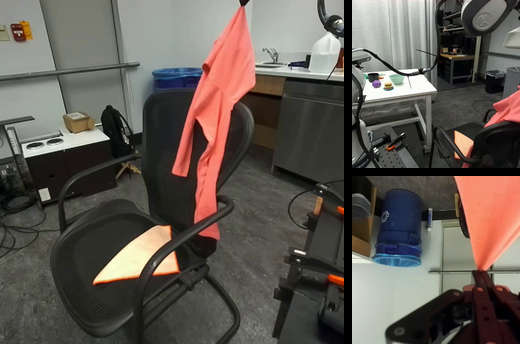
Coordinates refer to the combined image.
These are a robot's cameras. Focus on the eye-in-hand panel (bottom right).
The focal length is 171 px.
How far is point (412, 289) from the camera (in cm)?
250.6
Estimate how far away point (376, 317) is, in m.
2.235
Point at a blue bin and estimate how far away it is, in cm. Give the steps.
Position in the image: (399, 227)
Edges: (395, 266), (404, 189)
Size in the image = √((404 - 395)² + (266 - 189)²) = 78 px
Physical size ≈ 103.1 cm
Distance = focal length × physical size / size in the image = 171 × 103.1 / 78 = 226.0 cm
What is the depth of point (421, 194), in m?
2.387
